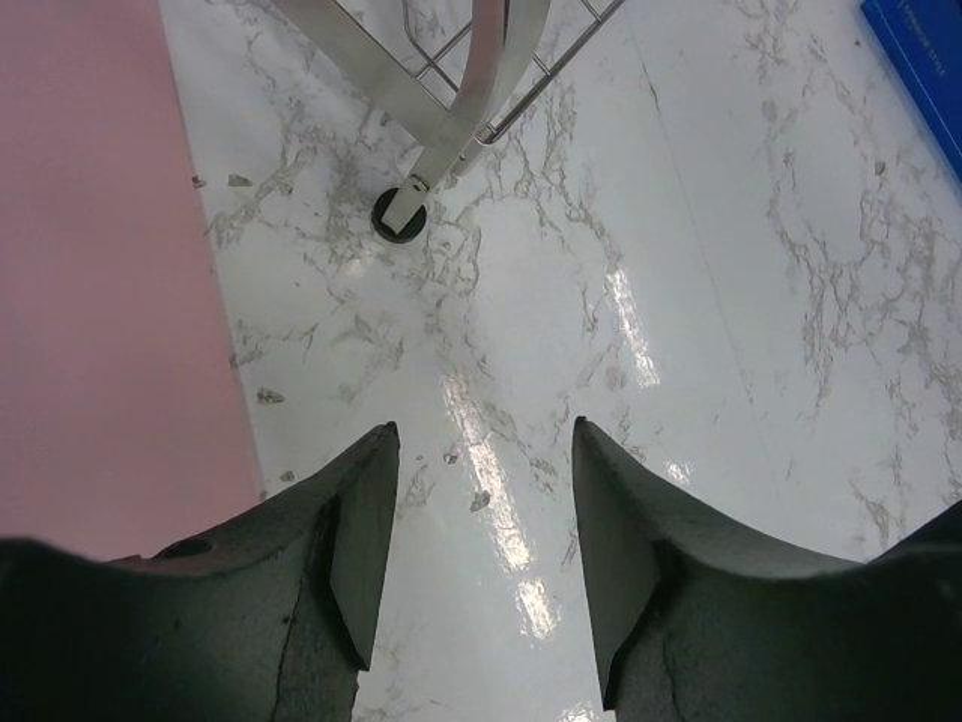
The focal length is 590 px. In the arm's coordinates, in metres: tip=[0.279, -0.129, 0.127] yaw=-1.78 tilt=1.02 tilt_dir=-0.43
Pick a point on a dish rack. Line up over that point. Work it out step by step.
Dish rack: at (456, 131)
Where the gripper would land: (398, 431)
Error right in the picture ≈ -0.005 m, ignoring height (the point only appears right of the landing spot because of the viewpoint)
Error up in the picture ≈ 0.084 m
Picture right, in the arm's axes = (cos(yaw), sin(yaw)) = (cos(-1.78), sin(-1.78)) = (-0.208, -0.978)
Picture up, in the arm's axes = (-sin(yaw), cos(yaw)) = (0.978, -0.208)
Move = error right × picture right + error up × picture up = -0.005 × (-0.208, -0.978) + 0.084 × (0.978, -0.208) = (0.083, -0.013) m
New position = tip + move = (0.279, -0.129) + (0.083, -0.013) = (0.362, -0.142) m
Distance to move = √(0.083² + (-0.013)²) = 0.084 m
Lined up before the move (within 0.02 m)? 0.084 ≥ 0.02, so no
